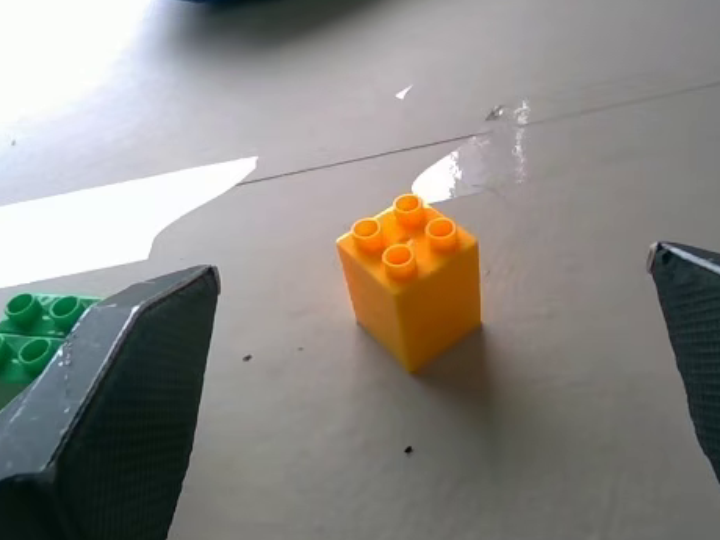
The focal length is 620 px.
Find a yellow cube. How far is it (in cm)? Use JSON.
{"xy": [410, 277], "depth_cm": 17.6}
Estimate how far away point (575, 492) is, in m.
0.157
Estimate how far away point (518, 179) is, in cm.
26.1
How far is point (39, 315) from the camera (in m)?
0.186
